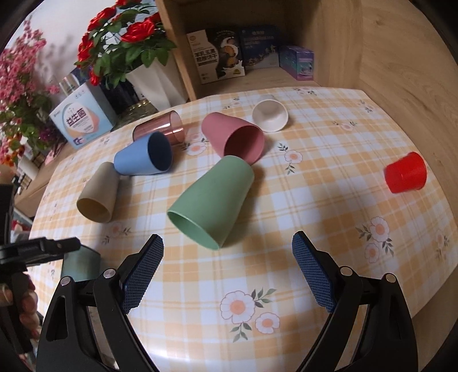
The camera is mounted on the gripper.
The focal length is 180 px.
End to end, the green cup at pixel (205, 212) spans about 12 cm.
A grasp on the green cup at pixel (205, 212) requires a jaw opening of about 6 cm.
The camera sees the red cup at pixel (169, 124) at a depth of 30 cm.
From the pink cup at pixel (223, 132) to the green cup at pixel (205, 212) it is 13 cm.
